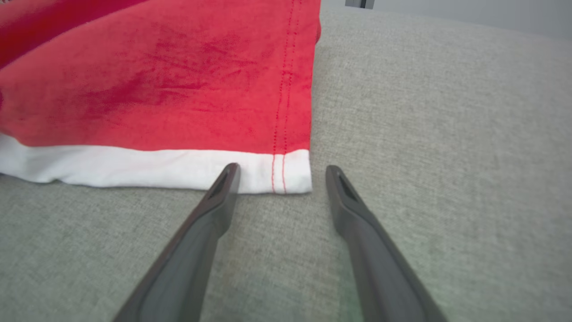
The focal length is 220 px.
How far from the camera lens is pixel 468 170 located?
0.104 meters

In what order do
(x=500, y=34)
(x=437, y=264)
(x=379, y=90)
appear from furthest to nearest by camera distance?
(x=500, y=34), (x=379, y=90), (x=437, y=264)

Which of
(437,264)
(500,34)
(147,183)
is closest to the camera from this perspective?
(437,264)

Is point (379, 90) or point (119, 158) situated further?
point (379, 90)

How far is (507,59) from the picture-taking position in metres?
0.164

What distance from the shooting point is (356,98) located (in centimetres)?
13.6

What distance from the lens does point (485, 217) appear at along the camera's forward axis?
0.300 ft

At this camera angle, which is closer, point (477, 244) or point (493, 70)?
point (477, 244)

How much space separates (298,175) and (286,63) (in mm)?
72

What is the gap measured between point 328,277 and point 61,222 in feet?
0.416

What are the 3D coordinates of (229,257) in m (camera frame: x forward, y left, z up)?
(0.088, 0.023, -0.040)

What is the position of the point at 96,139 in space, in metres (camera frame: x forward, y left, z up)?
(0.113, 0.101, 0.010)

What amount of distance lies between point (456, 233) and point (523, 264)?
2.7 cm

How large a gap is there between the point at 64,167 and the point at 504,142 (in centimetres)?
23.5

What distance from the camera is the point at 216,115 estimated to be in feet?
0.391

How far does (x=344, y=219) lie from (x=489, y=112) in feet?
0.399

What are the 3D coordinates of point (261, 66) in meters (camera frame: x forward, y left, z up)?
(0.128, 0.014, 0.054)

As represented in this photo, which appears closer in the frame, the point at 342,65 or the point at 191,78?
the point at 191,78

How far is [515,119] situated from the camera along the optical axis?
123 mm

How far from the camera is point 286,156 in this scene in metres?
0.102

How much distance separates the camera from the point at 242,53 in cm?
12.6

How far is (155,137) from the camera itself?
11.4cm

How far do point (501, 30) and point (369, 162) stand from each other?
238 mm
